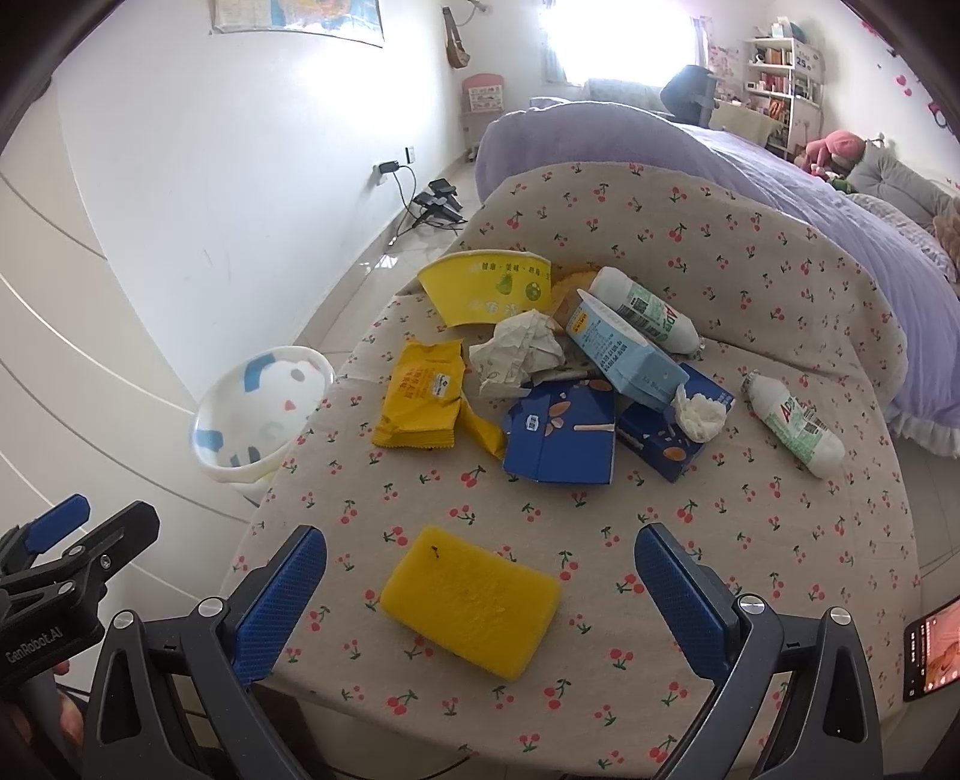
Query: To crop the yellow wrapper out of this picture while leaving the white bottle at pixel (648, 306) in, which edge, left or right, should the crop come from?
Result: Left
Query: Scanning this photo from bottom to top, which do you reach first, the yellow sponge or the crumpled tissue?
Result: The yellow sponge
Query: Starting at the white bottle at pixel (648, 306) in the picture, which horizontal direction leads away from the yellow wrapper, left or right?
Result: Right
